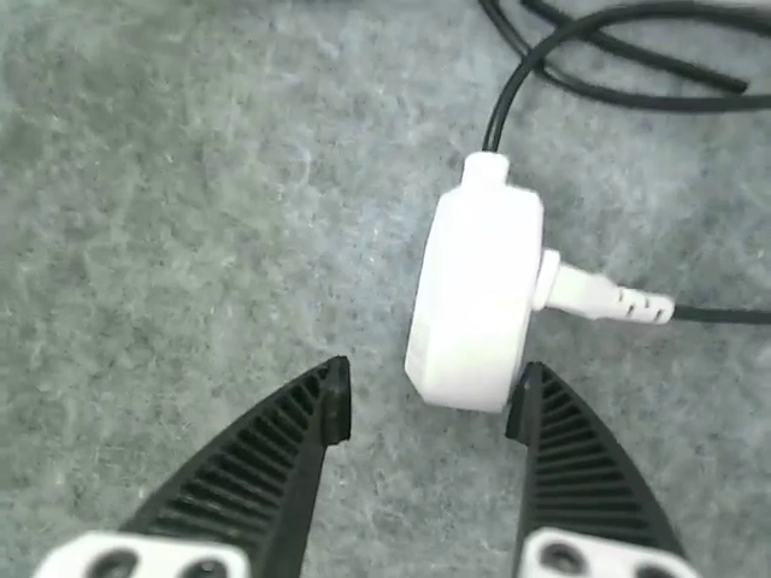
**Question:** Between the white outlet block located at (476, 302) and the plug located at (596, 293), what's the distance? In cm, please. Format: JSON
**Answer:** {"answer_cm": 3.1}

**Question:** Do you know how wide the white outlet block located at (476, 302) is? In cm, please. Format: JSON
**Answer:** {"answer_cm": 2.6}

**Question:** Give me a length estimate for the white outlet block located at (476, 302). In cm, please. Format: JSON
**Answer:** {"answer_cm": 6.0}

